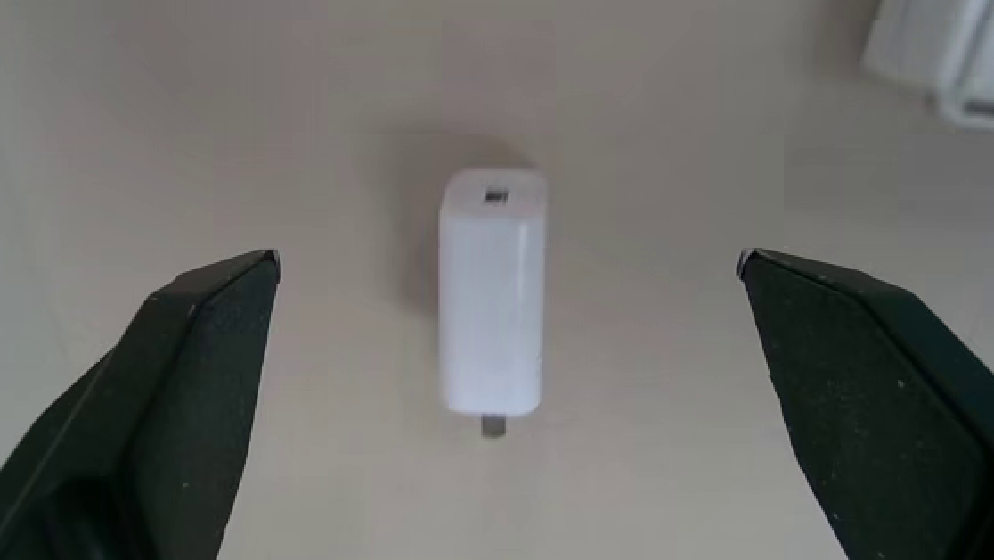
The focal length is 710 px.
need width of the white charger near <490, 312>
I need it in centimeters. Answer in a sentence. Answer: Edge to edge, the white charger near <490, 312> spans 2.3 centimeters.
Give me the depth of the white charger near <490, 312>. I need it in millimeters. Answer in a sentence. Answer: The distance between the lens and the white charger near <490, 312> is 156 millimeters.
